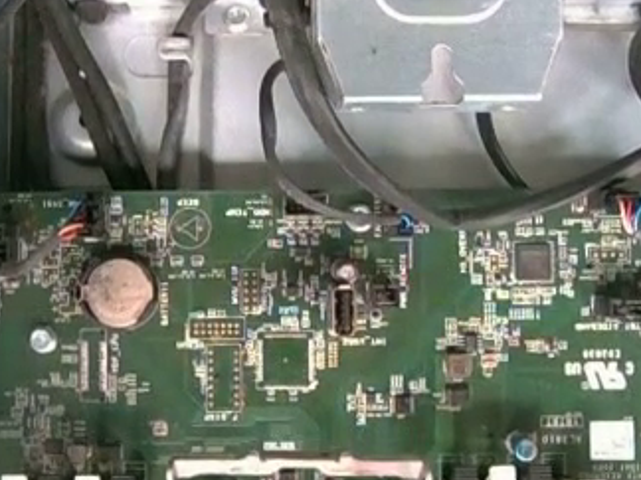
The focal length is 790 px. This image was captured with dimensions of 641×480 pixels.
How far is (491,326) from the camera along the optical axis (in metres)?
0.237

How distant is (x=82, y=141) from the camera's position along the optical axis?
24.6cm

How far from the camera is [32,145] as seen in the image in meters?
0.245

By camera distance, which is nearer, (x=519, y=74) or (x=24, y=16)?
(x=519, y=74)

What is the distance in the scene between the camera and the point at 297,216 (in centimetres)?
23.5

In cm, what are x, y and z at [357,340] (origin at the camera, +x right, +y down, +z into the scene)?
(1.1, 3.0, 23.5)

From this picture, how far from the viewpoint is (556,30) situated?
6.19 inches

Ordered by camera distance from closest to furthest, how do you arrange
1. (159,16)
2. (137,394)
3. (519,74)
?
1. (519,74)
2. (137,394)
3. (159,16)

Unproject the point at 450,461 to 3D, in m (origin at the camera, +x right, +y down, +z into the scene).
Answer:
(0.038, 0.065, 0.235)

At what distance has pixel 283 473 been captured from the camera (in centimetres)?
23.1

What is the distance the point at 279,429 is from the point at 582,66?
0.489 ft

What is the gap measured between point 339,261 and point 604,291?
3.12 inches

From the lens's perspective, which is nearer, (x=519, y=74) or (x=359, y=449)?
(x=519, y=74)

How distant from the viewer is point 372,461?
0.233 metres

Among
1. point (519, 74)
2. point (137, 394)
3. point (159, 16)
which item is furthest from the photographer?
point (159, 16)

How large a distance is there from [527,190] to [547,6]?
3.53 inches

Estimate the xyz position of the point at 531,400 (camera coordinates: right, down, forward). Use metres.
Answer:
(0.062, 0.047, 0.237)

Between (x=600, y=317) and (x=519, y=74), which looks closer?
(x=519, y=74)

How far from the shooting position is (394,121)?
0.824 feet

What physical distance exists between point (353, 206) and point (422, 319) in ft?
0.129

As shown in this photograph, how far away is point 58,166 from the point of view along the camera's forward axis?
248 mm

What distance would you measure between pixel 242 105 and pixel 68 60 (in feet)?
0.184

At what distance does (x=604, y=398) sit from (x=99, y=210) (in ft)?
0.525
